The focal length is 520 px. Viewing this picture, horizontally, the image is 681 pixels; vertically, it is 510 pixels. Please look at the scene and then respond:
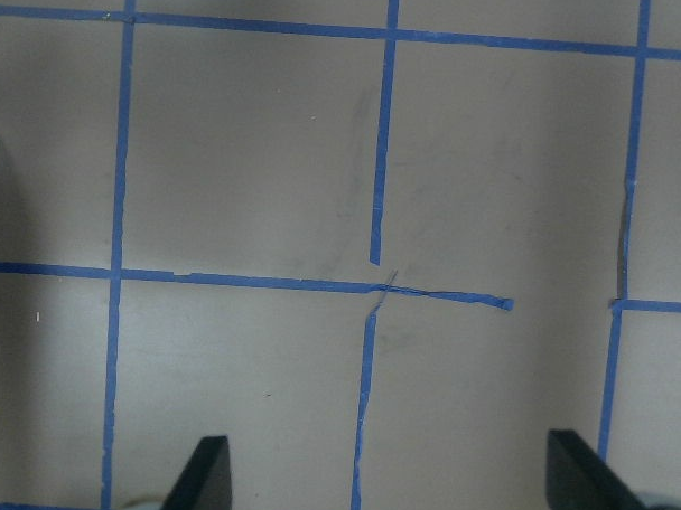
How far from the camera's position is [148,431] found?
0.50 metres

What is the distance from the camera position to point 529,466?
19.62 inches

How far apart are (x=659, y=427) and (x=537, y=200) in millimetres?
251

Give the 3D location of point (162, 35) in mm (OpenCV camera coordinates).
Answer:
(-164, -203, 482)

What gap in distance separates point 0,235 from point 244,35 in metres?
0.29

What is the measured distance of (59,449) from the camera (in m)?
0.50

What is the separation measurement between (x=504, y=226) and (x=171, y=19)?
0.36 m

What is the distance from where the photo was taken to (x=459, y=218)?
1.606 ft

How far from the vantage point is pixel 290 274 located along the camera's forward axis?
0.49 m

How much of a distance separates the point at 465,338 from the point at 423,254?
0.294 feet

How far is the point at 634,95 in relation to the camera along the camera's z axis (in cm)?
48.5

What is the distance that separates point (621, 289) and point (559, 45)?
23.7cm

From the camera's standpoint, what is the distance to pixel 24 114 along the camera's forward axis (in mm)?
485

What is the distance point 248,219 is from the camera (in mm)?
489

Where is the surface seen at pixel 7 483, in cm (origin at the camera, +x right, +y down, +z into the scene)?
(-32.0, 22.0, 49.8)

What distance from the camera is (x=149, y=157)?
486mm

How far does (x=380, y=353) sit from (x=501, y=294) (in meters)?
0.13

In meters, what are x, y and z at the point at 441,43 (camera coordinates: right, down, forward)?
(0.094, -0.197, 0.483)
